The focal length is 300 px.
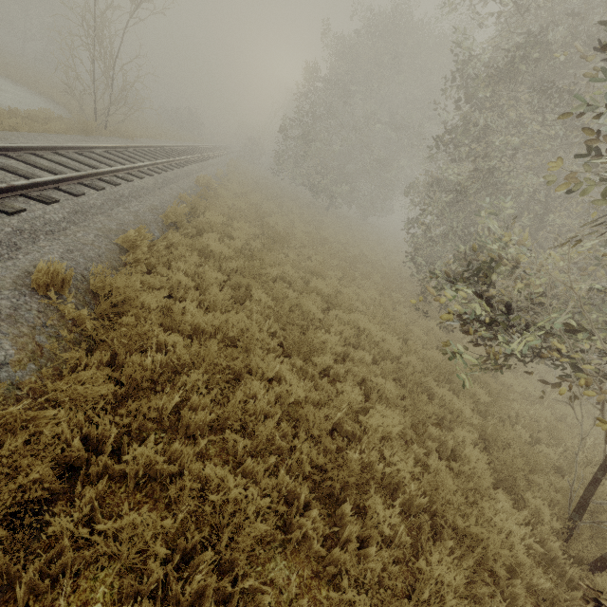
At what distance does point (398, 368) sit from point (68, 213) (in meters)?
7.85

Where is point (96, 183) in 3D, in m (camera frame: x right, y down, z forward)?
(-5.46, -3.16, 8.00)

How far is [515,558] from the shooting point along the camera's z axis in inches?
149

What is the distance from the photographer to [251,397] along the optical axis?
14.3 ft

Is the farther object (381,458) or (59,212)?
(59,212)

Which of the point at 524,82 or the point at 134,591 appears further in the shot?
the point at 524,82

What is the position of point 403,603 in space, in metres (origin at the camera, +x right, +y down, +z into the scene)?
(0.80, 2.40, 2.42)

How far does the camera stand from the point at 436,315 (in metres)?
11.3

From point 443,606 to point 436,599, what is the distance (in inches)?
8.9

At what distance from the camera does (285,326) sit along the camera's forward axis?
6.18m

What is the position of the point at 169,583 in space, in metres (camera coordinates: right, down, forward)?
(-1.03, 2.16, 2.34)

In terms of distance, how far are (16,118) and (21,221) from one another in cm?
1062

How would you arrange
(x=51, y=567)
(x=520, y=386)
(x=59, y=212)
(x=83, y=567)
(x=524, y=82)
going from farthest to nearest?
(x=524, y=82), (x=520, y=386), (x=59, y=212), (x=83, y=567), (x=51, y=567)

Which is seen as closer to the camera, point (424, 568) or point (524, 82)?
point (424, 568)

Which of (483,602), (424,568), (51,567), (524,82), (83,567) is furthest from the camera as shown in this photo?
(524,82)

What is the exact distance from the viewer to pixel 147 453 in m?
2.99

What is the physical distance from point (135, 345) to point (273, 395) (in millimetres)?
2014

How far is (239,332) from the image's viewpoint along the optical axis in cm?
548

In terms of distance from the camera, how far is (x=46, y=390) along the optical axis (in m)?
3.30

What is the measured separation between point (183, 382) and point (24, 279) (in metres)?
2.49

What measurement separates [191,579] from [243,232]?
946 centimetres

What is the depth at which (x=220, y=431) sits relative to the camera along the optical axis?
154 inches

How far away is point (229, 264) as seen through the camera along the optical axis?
7828 mm
